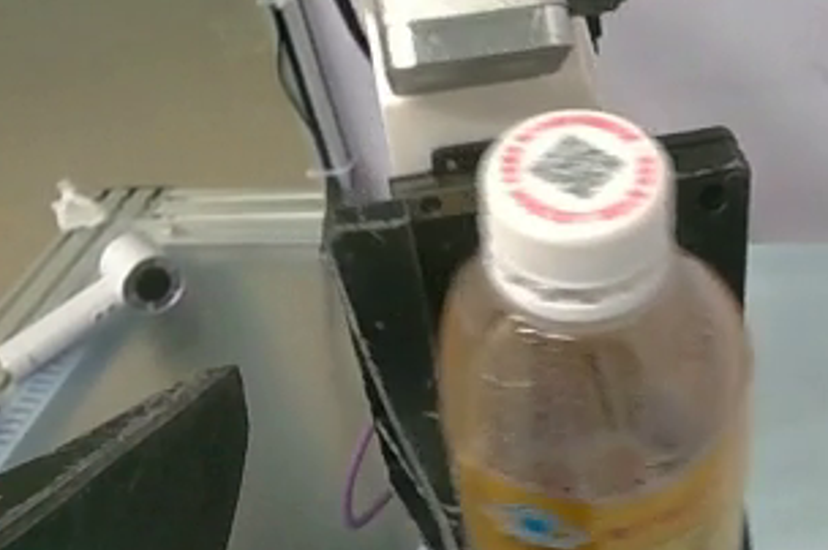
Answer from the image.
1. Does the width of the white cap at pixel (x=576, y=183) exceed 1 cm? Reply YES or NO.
YES
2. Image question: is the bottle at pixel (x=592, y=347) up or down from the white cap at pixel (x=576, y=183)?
Down
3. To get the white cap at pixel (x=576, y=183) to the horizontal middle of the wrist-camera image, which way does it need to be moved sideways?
Left
